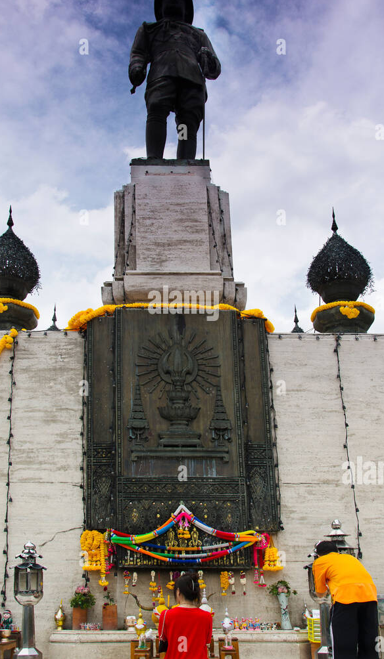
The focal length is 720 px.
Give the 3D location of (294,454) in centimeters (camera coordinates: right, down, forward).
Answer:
(207, 254, 1458)

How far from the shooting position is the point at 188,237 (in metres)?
16.4

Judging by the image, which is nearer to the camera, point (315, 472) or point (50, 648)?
point (50, 648)

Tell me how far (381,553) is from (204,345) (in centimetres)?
534

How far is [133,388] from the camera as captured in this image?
14293 mm

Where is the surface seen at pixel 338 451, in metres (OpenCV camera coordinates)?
(2.99, 2.50, 14.64)

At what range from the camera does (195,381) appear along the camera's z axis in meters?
14.5

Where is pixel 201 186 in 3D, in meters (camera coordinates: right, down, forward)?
(0.22, -3.39, 16.99)

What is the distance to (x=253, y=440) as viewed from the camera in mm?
14384

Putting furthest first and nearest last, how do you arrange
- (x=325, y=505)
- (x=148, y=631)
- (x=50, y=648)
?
(x=325, y=505) → (x=50, y=648) → (x=148, y=631)

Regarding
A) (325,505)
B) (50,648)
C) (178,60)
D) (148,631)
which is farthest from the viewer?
(178,60)

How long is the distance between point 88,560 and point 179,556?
1662mm

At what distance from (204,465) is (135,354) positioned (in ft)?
8.58

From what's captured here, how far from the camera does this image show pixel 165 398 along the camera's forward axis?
14.2 m

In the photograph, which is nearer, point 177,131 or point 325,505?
point 325,505

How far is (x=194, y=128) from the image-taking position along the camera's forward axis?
18192 millimetres

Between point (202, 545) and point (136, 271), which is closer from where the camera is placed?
point (202, 545)

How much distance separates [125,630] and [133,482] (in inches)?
102

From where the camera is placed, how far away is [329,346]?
51.0 feet

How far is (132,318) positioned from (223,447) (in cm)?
328

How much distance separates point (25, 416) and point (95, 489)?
7.00ft

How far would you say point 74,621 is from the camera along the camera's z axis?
1271 centimetres

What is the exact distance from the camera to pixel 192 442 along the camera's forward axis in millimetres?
13893
